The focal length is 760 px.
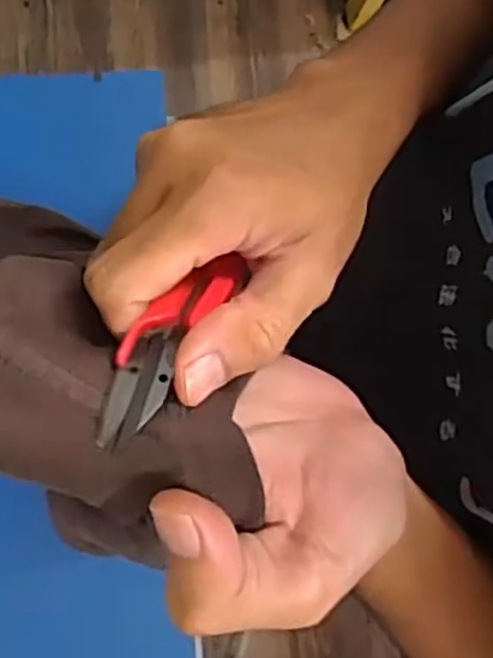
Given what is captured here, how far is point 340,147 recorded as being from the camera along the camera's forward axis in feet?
0.87

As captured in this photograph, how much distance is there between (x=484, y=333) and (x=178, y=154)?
0.511 feet

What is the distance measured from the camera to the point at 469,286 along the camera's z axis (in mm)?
334

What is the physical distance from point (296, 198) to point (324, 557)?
10.0 cm

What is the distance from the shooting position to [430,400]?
35.2cm

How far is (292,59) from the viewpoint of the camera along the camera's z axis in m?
1.55

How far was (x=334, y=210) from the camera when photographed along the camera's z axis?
250mm

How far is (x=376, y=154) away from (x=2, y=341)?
5.95 inches

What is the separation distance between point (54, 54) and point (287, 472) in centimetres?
150.2

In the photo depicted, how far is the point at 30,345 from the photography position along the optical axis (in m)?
0.22

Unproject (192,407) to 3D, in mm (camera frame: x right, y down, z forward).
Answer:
(-16, 20, 226)

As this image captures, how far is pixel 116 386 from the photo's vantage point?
0.23 m

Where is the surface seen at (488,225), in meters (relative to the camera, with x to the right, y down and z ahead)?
(0.098, -0.044, 0.318)

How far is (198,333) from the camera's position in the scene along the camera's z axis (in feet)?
0.74

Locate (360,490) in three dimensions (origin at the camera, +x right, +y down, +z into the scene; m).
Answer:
(0.031, 0.042, 0.236)

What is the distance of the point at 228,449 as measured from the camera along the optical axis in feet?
0.73
